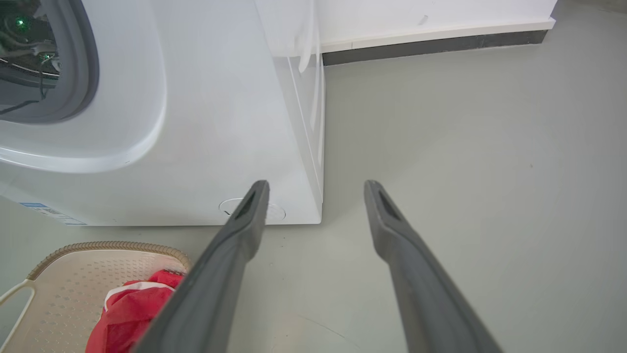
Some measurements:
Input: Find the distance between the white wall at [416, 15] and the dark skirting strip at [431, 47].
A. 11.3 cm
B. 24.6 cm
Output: A
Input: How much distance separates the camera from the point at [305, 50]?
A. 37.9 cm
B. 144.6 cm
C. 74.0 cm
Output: A
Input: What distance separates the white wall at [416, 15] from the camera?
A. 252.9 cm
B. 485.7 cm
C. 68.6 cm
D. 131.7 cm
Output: C
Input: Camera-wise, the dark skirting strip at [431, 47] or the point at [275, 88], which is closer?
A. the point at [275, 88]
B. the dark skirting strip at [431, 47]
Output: A
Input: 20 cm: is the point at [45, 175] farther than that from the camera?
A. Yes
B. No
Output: A
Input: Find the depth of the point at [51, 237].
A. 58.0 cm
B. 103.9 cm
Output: A
